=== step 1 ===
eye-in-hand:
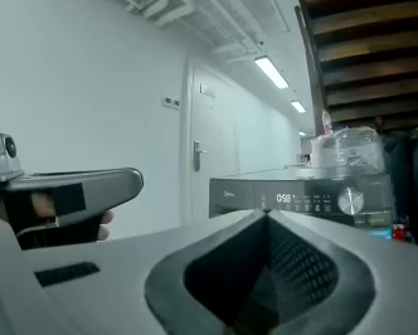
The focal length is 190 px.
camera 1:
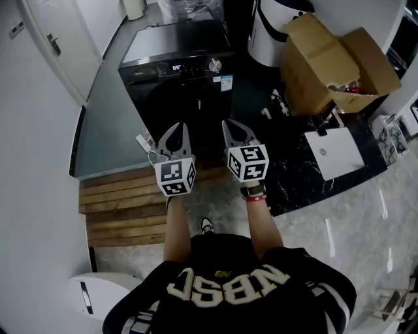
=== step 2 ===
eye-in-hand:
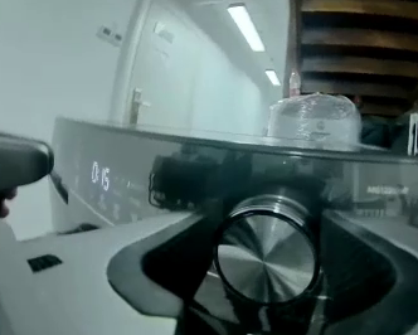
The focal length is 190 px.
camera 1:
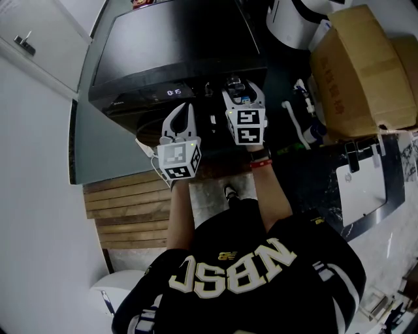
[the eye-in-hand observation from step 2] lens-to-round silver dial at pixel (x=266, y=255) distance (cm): 9
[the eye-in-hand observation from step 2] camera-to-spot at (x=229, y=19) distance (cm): 231
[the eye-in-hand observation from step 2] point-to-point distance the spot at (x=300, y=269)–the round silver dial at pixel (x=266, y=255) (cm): 2
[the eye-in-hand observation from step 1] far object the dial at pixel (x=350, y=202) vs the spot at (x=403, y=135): spot at (x=403, y=135)
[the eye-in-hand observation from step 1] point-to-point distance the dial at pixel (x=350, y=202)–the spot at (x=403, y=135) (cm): 182
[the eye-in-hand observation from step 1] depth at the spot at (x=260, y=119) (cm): 340
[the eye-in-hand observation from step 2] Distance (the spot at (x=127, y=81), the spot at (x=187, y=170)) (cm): 171
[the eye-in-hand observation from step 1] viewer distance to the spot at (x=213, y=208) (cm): 72
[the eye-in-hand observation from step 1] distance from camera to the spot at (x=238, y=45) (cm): 201
